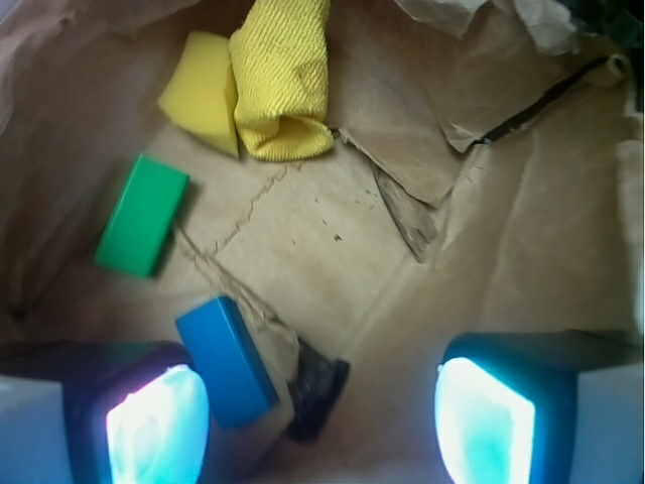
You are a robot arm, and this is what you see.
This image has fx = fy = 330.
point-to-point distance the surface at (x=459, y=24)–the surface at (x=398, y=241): 11.6 centimeters
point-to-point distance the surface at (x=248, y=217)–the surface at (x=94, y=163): 9.3 centimeters
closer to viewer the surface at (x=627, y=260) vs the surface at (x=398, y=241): the surface at (x=627, y=260)
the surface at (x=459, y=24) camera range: 12.0 centimeters
